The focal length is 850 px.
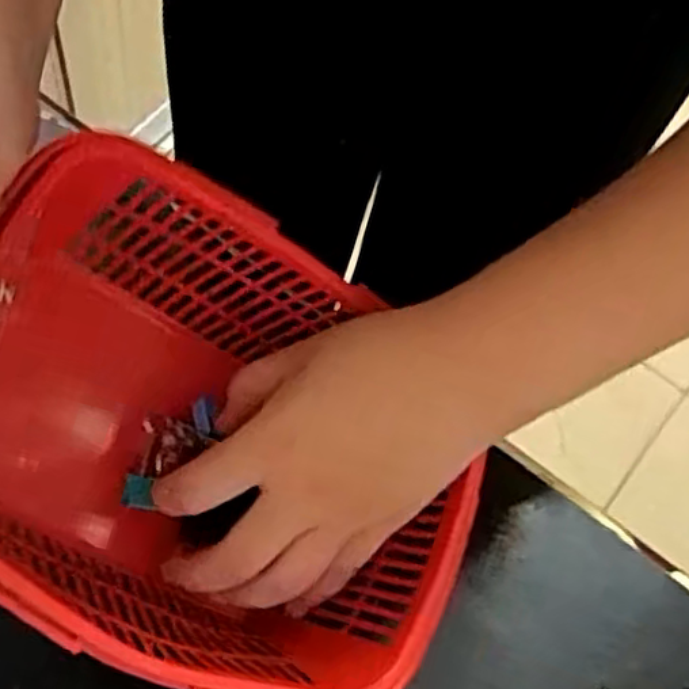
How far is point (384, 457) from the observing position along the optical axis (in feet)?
1.023

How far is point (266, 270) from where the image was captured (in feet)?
1.084

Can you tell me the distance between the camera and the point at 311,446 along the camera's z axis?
0.310 metres

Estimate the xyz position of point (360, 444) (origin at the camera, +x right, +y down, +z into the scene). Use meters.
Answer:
(0.004, 0.037, 0.310)

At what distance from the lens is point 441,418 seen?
0.311m

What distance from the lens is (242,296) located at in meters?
0.350

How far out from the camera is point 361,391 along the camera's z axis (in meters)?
0.311

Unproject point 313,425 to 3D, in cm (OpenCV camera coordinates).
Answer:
(-1.3, 3.1, 31.0)

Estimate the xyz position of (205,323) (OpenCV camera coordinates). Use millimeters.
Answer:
(-63, -8, 372)

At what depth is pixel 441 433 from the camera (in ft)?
1.026

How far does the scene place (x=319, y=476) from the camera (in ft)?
1.020

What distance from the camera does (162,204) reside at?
30.6cm

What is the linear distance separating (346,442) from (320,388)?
0.072ft
